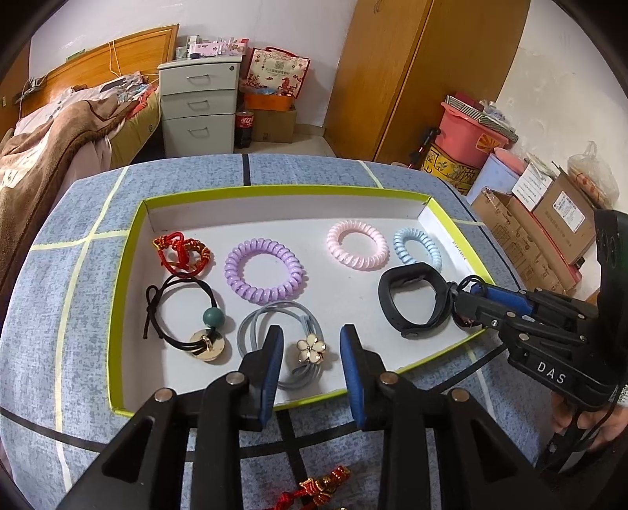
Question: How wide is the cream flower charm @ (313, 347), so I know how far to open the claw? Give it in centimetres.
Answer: 1.6 centimetres

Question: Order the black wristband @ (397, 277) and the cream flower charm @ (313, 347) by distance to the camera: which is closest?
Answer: the cream flower charm

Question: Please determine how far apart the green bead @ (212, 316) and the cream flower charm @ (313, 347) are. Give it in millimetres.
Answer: 59 millimetres

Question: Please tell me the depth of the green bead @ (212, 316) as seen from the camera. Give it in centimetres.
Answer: 12.8 centimetres

